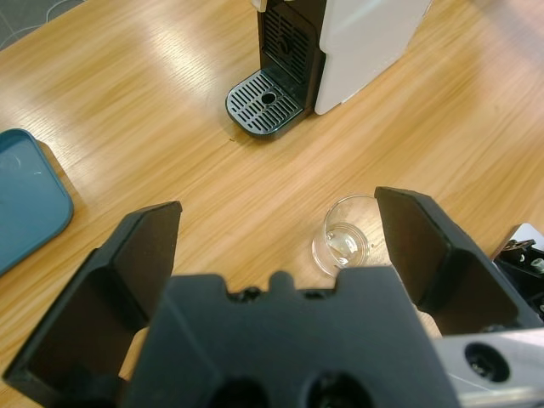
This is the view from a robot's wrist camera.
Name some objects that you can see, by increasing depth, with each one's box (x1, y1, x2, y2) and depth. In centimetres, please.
1. white black coffee machine: [226, 0, 431, 139]; 24.8 cm
2. black mechanical device: [496, 239, 544, 320]; 27.1 cm
3. blue tray: [0, 129, 73, 275]; 29.9 cm
4. clear glass cup: [312, 195, 390, 276]; 30.3 cm

